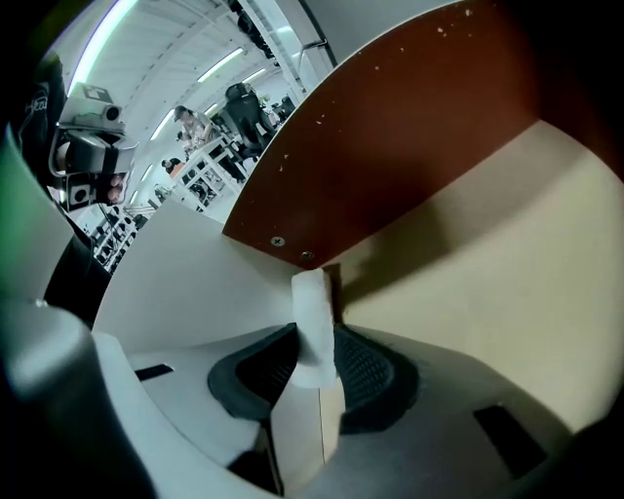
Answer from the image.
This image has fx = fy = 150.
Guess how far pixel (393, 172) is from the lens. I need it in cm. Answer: Looks like 8.6 centimetres.
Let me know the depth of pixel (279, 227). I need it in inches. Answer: Roughly 4.7 inches from the viewpoint.
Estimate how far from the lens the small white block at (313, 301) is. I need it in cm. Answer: Around 10.9 centimetres.
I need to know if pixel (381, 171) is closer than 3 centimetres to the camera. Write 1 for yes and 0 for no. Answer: 0
